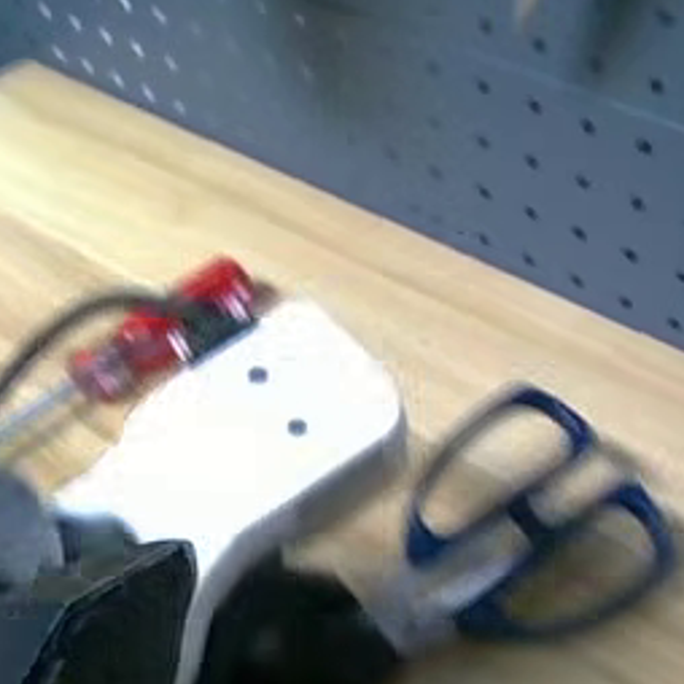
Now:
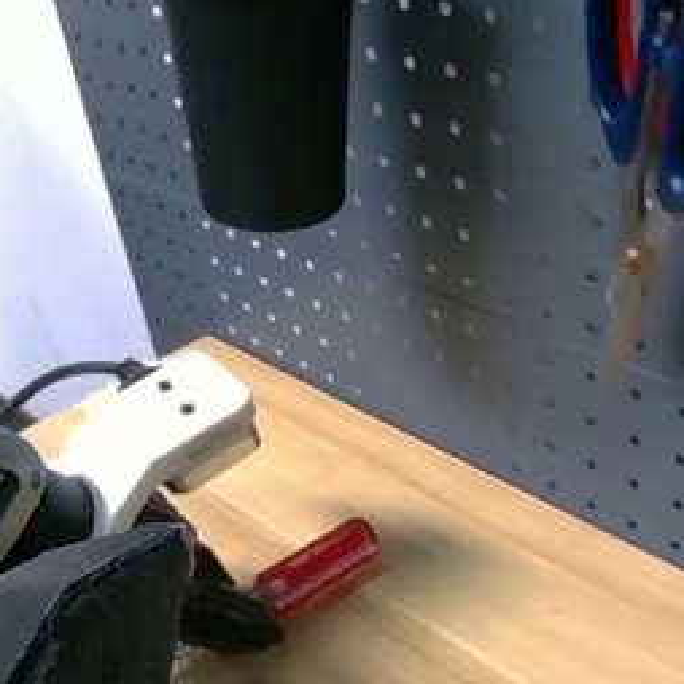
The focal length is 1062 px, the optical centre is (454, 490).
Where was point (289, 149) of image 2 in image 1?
out of view
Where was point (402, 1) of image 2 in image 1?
out of view
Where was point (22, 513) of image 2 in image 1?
moved
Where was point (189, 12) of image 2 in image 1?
out of view
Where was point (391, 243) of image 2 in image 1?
out of view
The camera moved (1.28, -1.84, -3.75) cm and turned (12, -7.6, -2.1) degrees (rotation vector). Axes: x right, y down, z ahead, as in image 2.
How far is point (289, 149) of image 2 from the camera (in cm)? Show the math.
Same point in image 1: out of view, so can't triangulate
Depth ~ 41.3 cm
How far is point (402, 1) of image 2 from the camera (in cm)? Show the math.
Same point in image 1: out of view, so can't triangulate
Depth ~ 44.5 cm
